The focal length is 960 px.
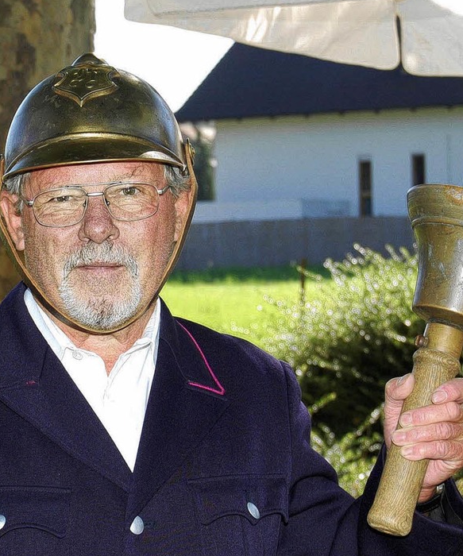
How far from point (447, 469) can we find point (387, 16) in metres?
1.63

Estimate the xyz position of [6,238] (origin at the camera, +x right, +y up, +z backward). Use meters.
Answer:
(-0.54, 0.10, -2.31)

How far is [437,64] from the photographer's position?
3033 millimetres

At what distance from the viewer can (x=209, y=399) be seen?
227cm

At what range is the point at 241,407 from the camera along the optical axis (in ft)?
7.50

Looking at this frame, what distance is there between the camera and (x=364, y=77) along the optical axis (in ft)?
94.4

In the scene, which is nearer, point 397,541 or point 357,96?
point 397,541

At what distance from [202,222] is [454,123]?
308 inches

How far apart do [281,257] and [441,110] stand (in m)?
6.37

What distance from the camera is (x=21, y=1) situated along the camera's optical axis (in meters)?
3.78

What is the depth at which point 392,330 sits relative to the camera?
652 centimetres

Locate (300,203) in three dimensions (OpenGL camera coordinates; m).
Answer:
(2.04, 2.19, -28.26)

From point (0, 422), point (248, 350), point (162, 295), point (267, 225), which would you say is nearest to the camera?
point (0, 422)

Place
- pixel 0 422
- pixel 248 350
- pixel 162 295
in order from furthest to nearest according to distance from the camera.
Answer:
1. pixel 162 295
2. pixel 248 350
3. pixel 0 422

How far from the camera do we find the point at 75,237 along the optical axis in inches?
83.2

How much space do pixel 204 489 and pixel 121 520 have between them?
220mm

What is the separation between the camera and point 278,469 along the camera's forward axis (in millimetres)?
2234

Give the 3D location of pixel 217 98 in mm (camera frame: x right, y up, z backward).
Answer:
(-419, 5555, -29698)

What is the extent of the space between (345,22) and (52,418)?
1.73m

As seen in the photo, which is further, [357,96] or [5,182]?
[357,96]

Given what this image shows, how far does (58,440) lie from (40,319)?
0.34 m

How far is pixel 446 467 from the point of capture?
202cm
